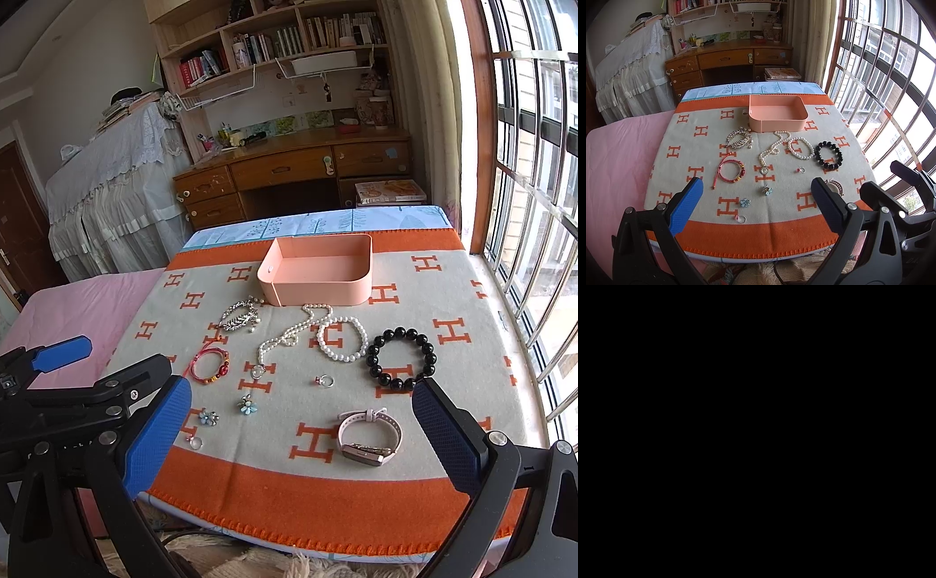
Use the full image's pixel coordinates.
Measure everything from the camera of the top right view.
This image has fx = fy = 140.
Operator: teleop here, will the silver leaf brooch at (x=739, y=139) fit between the pads at 10cm open?
Robot: Yes
Operator: Could you tell me how far apart the small table at (x=708, y=91) and the silver leaf brooch at (x=739, y=139) really are in cm? Digits only.
Robot: 32.9
Operator: Tell me the distance between the camera and the empty pink tray at (x=758, y=124). [cm] Digits only.
Robot: 37.4
